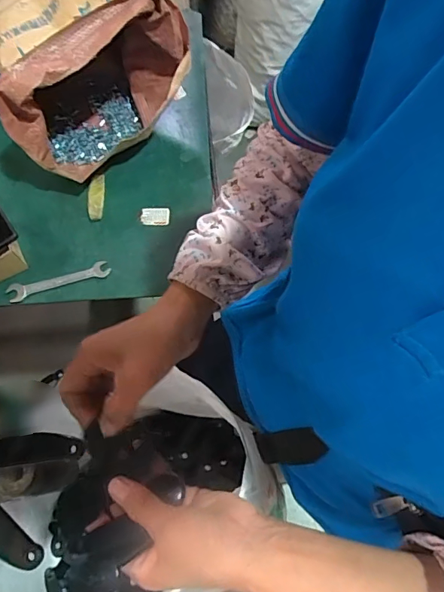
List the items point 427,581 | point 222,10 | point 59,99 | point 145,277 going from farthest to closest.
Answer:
1. point 222,10
2. point 59,99
3. point 145,277
4. point 427,581

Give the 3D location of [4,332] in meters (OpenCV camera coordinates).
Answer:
(-0.609, 0.102, 1.213)

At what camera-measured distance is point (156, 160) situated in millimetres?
690

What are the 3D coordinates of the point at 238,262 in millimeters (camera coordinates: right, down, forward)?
(14, -27, 345)

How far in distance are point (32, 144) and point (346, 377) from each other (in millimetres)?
522

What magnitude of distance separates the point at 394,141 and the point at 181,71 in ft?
1.686

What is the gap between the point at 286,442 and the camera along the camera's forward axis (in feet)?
1.378

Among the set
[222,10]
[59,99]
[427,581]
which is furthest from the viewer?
[222,10]

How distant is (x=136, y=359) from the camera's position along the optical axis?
0.321m

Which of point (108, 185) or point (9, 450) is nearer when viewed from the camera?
point (9, 450)

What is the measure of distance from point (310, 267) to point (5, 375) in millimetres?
1156

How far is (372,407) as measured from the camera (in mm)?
264

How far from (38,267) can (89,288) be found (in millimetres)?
77

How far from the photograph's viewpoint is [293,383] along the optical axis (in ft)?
1.193

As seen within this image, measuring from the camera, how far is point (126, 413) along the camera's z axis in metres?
0.324

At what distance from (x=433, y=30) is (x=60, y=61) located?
1.617ft

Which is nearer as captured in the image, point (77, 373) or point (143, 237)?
point (77, 373)

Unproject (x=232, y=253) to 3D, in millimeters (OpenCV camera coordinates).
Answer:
(9, -34, 341)

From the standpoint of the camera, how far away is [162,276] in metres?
0.616

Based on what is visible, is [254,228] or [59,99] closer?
[254,228]

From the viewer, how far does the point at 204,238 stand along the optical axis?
13.46 inches

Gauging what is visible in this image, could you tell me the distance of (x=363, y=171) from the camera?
21.0 centimetres

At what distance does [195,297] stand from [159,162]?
41.6 cm
